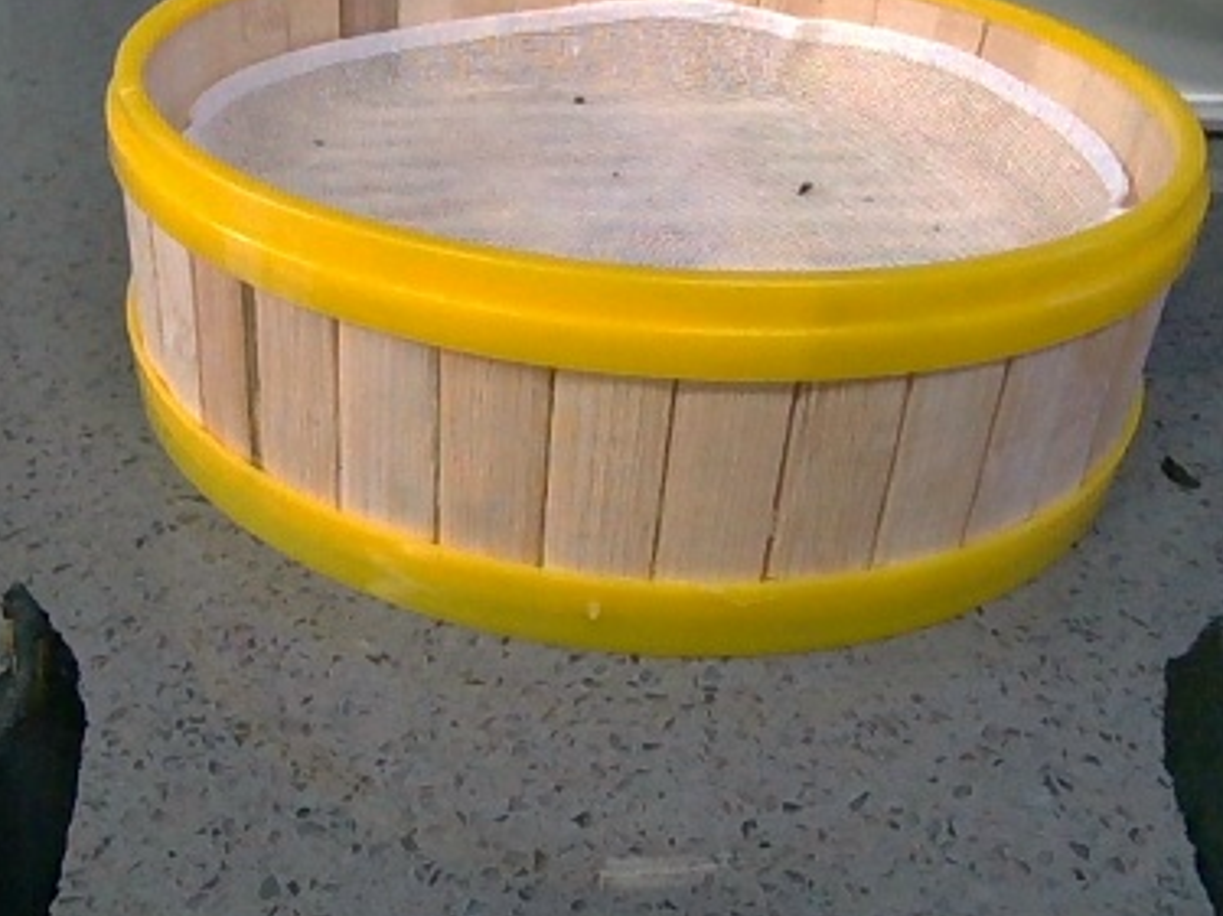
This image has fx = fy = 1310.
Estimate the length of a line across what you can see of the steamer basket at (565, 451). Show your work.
Real size ≈ 17.5 cm
Opposite edges: (133, 240), (1145, 345)
Apparent size = √((1145 − 133)² + (345 − 240)²) = 1017 px
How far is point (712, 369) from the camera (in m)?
0.18
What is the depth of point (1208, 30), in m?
0.57
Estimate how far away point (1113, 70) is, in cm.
28.1
